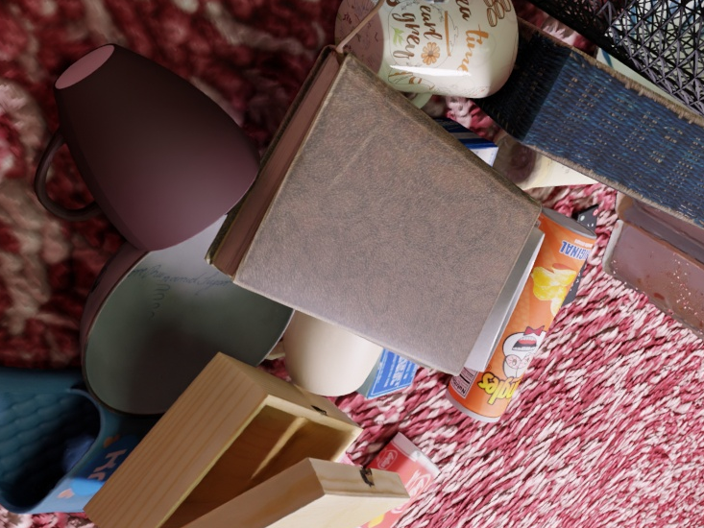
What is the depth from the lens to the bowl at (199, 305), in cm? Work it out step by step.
Edges: (101, 402), (287, 307)
Actual size across the view ≈ 13.0 cm
Size in pixels = √((287 - 101)² + (402 - 307)²) = 209 px
Focal length ≈ 880 px
Distance from the camera = focal length × actual size / size in pixels = 880 × 13.0 / 209 = 54.7 cm
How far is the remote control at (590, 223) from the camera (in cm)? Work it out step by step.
Edges: (582, 209), (574, 299)
Actual size across the view ≈ 9.7 cm
Size in pixels = √((582 - 574)² + (299 - 209)²) = 90 px
Distance from the camera = focal length × actual size / size in pixels = 880 × 9.7 / 90 = 94.8 cm
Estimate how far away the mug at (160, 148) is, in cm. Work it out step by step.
Edges: (54, 85), (258, 169)
Actual size across the view ≈ 11.6 cm
Size in pixels = √((258 - 54)² + (169 - 85)²) = 221 px
Distance from the camera = focal length × actual size / size in pixels = 880 × 11.6 / 221 = 46.2 cm
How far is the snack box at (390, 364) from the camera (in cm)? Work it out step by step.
Edges: (468, 129), (391, 393)
Actual size across the view ≈ 21.8 cm
Size in pixels = √((468 - 391)² + (393 - 129)²) = 275 px
Distance from the camera = focal length × actual size / size in pixels = 880 × 21.8 / 275 = 69.8 cm
